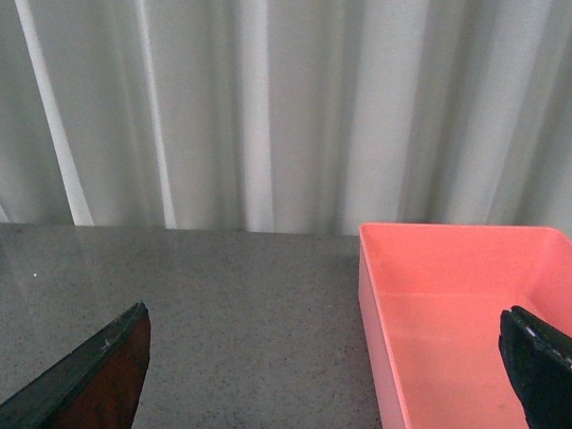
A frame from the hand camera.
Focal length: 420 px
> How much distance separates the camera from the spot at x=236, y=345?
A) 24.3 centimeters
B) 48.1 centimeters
B
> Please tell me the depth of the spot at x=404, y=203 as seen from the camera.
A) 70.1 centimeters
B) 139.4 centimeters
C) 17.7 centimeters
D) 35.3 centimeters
A
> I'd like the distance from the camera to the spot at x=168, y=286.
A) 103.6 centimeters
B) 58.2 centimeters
B
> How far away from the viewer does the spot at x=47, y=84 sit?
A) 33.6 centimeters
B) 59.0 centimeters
B
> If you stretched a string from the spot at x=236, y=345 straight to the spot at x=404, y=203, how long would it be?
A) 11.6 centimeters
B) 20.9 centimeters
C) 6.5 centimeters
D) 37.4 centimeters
D
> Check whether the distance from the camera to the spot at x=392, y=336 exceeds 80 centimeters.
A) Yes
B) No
B
